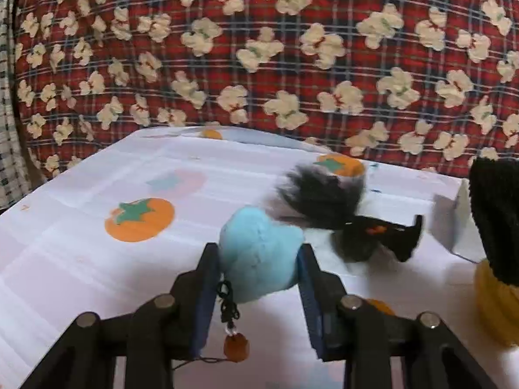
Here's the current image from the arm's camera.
> How far does the camera sit from the blue plush heart charm? Tell me briefly.
The distance from the camera to the blue plush heart charm is 11.1 cm.
> Set the gripper width for the blue plush heart charm: how wide is it? Tell me briefly.
The width across the blue plush heart charm works out to 3.3 cm.
